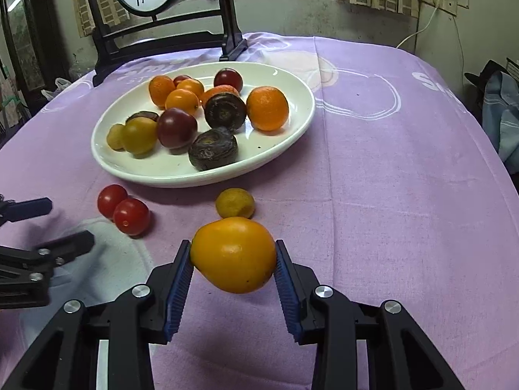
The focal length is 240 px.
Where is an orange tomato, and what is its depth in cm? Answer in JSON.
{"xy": [233, 251], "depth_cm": 9.8}
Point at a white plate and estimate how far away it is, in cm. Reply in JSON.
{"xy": [164, 169], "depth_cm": 21.7}
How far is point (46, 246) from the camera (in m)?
0.119
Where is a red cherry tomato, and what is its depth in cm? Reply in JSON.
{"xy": [132, 215], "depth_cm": 16.5}
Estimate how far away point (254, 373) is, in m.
0.104
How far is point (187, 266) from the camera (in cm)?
10.1
